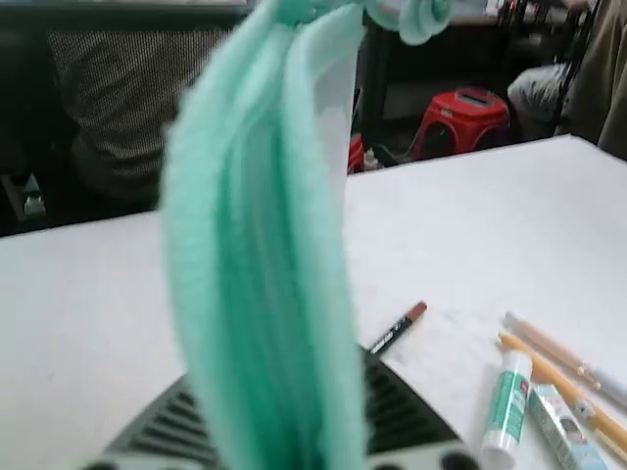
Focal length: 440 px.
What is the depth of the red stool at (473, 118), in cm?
144.4
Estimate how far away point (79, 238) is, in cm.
42.1
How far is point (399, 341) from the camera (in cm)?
33.7
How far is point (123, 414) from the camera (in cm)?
28.0
